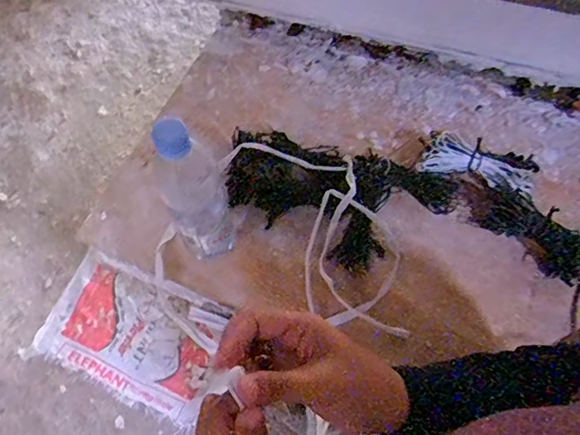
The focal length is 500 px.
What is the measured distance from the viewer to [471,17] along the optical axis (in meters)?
0.708

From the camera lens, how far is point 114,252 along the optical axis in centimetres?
67.4

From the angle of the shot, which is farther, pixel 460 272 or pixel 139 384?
pixel 139 384

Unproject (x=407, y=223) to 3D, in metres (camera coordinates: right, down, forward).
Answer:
(0.148, 0.008, 0.643)

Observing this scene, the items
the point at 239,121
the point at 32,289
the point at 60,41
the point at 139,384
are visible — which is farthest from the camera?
the point at 60,41

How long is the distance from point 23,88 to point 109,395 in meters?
1.158

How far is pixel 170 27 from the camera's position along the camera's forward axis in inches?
73.88

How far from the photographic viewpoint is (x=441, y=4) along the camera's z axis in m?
0.720

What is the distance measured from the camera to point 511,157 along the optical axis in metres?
0.641

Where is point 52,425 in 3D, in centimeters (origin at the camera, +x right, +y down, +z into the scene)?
(-63.4, 55.5, 130.1)

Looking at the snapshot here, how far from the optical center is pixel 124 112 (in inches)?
69.32

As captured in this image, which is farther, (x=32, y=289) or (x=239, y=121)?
(x=32, y=289)

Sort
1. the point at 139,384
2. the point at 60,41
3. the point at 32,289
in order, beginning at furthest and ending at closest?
the point at 60,41 > the point at 32,289 > the point at 139,384

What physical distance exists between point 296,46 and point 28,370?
116.1 centimetres

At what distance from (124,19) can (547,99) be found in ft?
5.476

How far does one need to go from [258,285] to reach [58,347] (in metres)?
0.994

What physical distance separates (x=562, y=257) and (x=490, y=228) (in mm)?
84

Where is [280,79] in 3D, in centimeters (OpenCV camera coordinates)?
(-1.6, -21.1, 76.7)

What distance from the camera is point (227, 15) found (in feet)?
2.658

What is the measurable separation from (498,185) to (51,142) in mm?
1522

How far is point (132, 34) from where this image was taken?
1.882 metres

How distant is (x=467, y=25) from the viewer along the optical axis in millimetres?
708

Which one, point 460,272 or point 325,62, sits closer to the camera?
point 460,272
